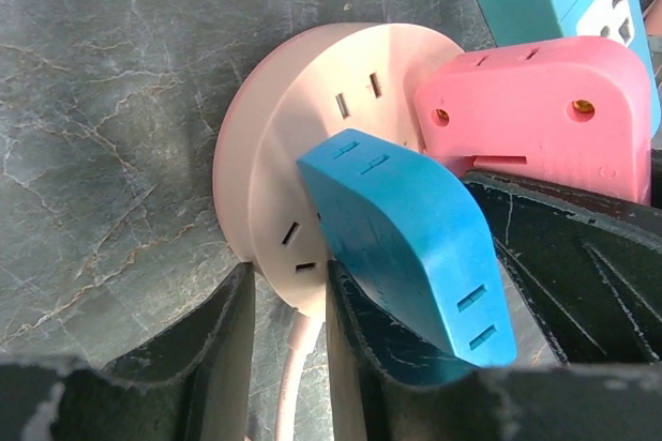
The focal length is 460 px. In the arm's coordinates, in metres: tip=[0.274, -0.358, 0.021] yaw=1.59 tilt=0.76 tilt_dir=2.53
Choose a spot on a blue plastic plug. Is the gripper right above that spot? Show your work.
Blue plastic plug: pixel (407, 234)
Where the gripper would land: (287, 273)
Offset right in the picture ≈ -0.004 m
Offset up in the picture ≈ 0.032 m
Picture right, in the arm's axes = (cos(yaw), sin(yaw)) = (cos(1.59), sin(1.59)) = (-0.019, 1.000)
Picture up, in the arm's axes = (-sin(yaw), cos(yaw)) = (-1.000, -0.019)
Move = offset right × picture right + offset up × picture up = -0.004 × (-0.019, 1.000) + 0.032 × (-1.000, -0.019) = (-0.032, -0.005) m
Goal = tip + move = (0.274, -0.358) + (-0.032, -0.005) = (0.242, -0.363) m
Length of the move = √((-0.032)² + (-0.005)²) = 0.032 m
Lined up (within 0.02 m)? 0.032 ≥ 0.02, so no
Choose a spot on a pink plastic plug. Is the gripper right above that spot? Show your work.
Pink plastic plug: pixel (533, 109)
Where the gripper would land: (287, 273)
Offset right in the picture ≈ 0.043 m
Offset up in the picture ≈ 0.053 m
Picture right, in the arm's axes = (cos(yaw), sin(yaw)) = (cos(1.59), sin(1.59)) = (-0.019, 1.000)
Picture up, in the arm's axes = (-sin(yaw), cos(yaw)) = (-1.000, -0.019)
Move = offset right × picture right + offset up × picture up = 0.043 × (-0.019, 1.000) + 0.053 × (-1.000, -0.019) = (-0.054, 0.042) m
Goal = tip + move = (0.274, -0.358) + (-0.054, 0.042) = (0.220, -0.316) m
Length of the move = √((-0.054)² + 0.042²) = 0.068 m
Lined up (within 0.02 m)? 0.068 ≥ 0.02, so no
